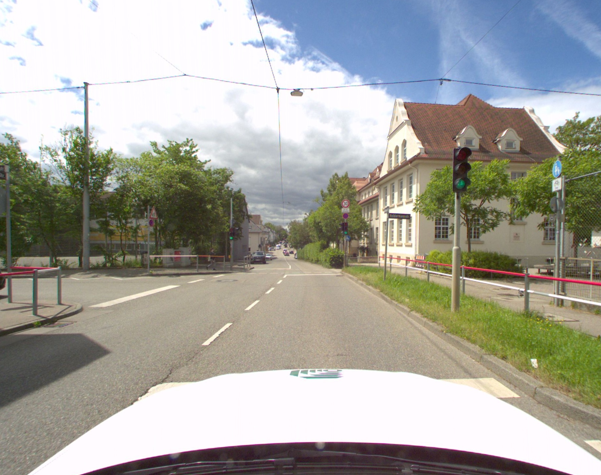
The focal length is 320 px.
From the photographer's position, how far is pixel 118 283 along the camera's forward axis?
48.1ft

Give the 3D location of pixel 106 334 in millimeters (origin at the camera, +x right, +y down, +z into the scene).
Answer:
(-3635, 1805, 6102)

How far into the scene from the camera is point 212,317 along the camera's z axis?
288 inches

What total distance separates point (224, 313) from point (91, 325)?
8.93 ft

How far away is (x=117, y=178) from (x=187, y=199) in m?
6.20

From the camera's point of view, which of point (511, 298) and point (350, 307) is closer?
point (350, 307)

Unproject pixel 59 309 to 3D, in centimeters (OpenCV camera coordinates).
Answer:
(-598, 179, 816)

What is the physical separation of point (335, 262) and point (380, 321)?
18722mm

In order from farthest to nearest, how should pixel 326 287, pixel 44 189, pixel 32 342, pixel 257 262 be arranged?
pixel 257 262
pixel 44 189
pixel 326 287
pixel 32 342

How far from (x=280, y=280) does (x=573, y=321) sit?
11172 millimetres

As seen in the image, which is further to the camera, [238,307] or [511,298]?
[511,298]

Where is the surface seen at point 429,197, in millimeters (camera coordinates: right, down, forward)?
(6646, -1996, 16251)

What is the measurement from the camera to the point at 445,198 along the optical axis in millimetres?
15706

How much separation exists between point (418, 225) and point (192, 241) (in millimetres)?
21704

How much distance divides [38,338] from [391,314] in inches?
273

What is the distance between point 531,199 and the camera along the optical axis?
1672 cm

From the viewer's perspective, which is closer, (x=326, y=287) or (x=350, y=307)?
(x=350, y=307)

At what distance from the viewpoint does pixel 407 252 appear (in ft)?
97.4

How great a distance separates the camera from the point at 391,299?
8.55m

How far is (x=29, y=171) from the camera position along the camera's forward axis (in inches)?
733

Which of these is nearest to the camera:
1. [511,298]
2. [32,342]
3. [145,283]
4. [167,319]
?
[32,342]

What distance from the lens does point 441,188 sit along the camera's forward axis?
50.0ft

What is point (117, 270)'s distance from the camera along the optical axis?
64.3 ft
